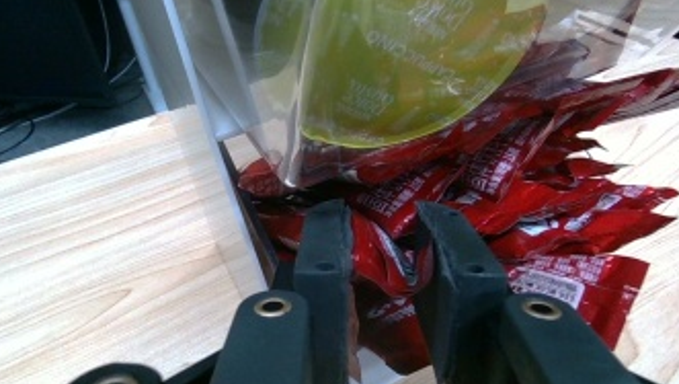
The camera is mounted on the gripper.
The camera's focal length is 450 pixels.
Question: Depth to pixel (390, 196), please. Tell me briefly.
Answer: 10.2 centimeters from the camera.

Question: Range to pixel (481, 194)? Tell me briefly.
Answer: Its depth is about 11.9 centimeters.

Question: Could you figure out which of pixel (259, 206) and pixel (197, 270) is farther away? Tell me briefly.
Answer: Pixel (197, 270), by depth.

